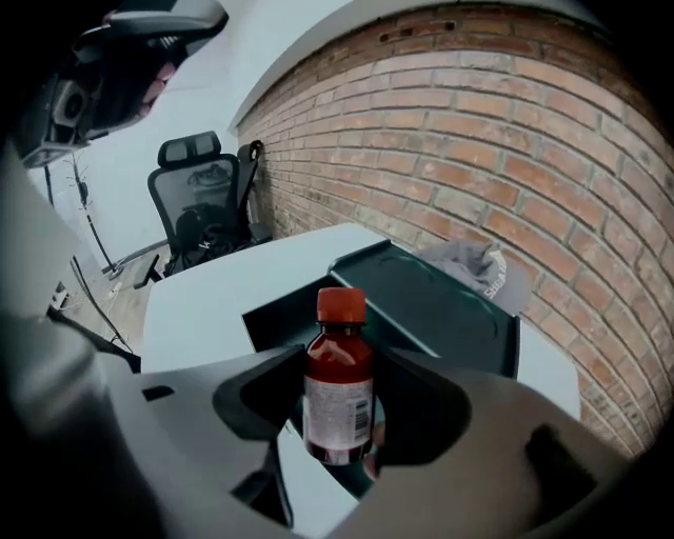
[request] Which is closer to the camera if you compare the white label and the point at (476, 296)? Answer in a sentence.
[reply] Of the white label and the point at (476, 296), the camera is closer to the white label.
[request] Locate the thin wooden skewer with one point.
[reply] I don't see a thin wooden skewer.
